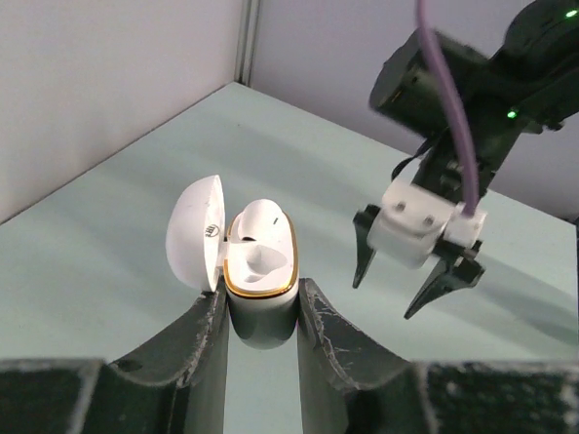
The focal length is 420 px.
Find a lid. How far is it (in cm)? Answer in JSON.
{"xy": [198, 215], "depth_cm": 12.7}
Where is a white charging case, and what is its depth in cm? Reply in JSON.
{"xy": [252, 257], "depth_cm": 13.1}
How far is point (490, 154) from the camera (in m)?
0.322
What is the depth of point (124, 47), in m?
0.587
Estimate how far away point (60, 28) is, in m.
0.487
